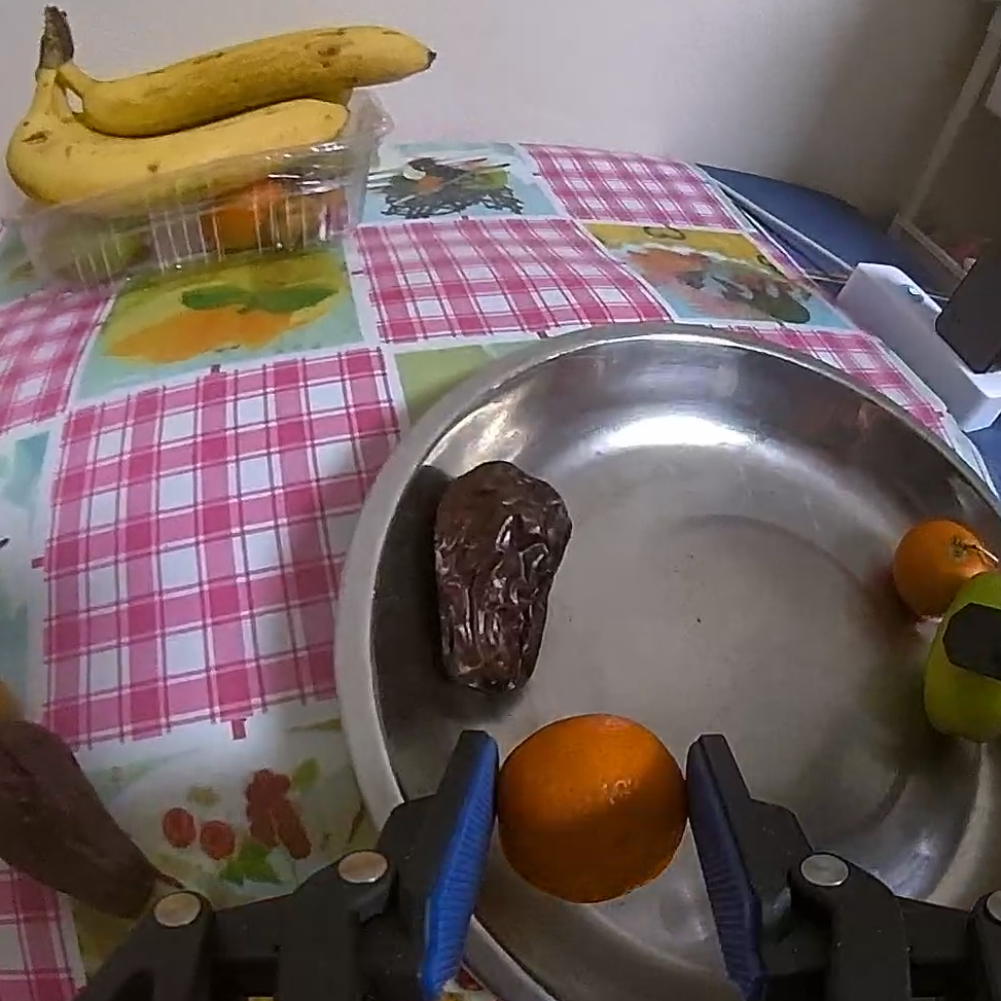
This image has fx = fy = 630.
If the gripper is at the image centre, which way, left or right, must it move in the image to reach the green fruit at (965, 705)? right
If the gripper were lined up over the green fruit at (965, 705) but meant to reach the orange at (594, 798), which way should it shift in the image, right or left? left
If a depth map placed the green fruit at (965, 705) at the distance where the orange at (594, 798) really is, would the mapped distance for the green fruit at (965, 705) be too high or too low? too low
